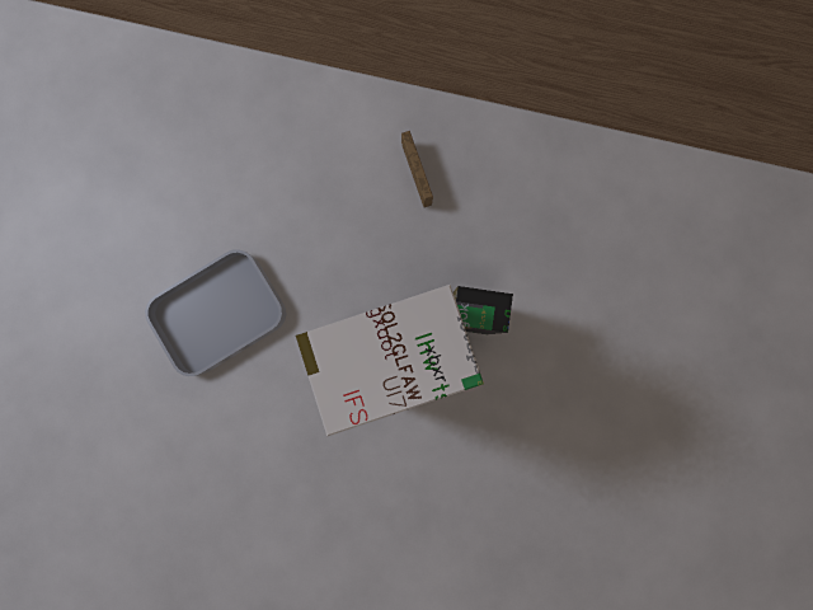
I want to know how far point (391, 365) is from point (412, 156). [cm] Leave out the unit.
23.1

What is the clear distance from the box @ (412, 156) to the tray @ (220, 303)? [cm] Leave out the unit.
14.4

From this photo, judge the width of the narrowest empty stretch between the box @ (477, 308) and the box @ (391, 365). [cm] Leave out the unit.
0.5

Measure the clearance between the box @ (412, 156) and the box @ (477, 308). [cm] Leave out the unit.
7.9

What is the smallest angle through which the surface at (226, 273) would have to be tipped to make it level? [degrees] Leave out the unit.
0

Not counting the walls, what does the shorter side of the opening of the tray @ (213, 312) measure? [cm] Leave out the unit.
7.0

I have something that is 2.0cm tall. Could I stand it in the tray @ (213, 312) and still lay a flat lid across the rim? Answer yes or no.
no

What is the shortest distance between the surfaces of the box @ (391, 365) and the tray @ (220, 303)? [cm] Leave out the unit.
5.5

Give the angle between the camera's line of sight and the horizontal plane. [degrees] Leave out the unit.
86

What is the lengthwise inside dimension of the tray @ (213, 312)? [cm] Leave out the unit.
9.5

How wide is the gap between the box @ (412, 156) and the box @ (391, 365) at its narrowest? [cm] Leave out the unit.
8.8

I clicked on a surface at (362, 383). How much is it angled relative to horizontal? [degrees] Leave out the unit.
0

